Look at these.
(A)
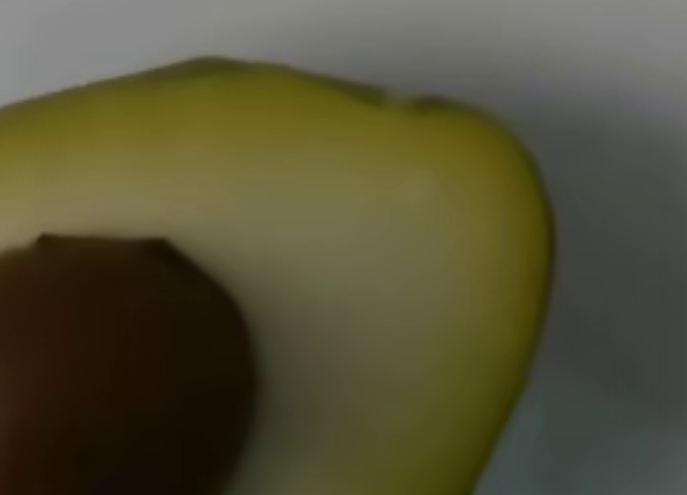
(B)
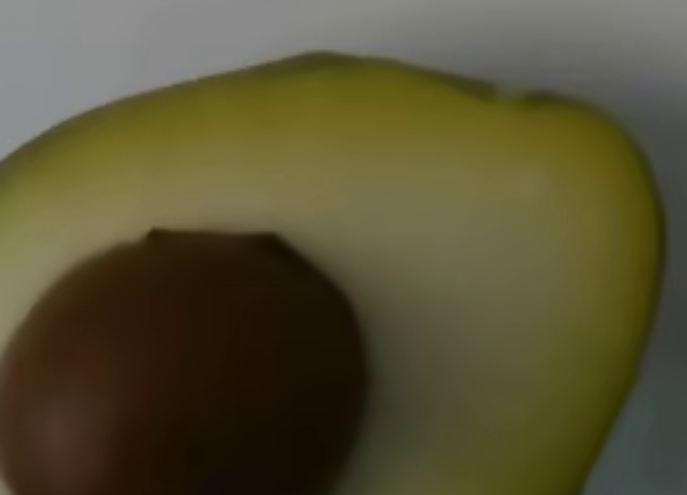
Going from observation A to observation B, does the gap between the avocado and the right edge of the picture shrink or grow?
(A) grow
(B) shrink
(B)

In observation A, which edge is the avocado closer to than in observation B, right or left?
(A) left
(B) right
(A)

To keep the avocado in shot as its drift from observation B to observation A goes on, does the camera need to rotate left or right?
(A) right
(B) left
(B)

